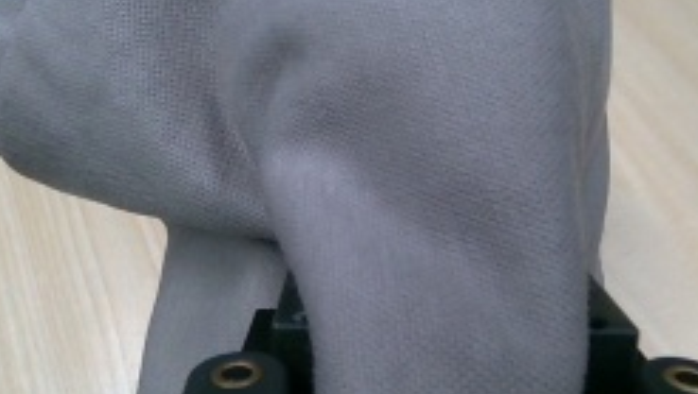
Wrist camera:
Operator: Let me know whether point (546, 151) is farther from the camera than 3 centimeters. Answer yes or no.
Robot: Yes
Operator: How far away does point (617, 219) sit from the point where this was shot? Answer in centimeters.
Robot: 23.2 centimeters
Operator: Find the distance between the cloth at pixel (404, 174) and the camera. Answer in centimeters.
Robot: 7.0 centimeters
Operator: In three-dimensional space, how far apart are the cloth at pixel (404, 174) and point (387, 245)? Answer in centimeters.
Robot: 0.8 centimeters
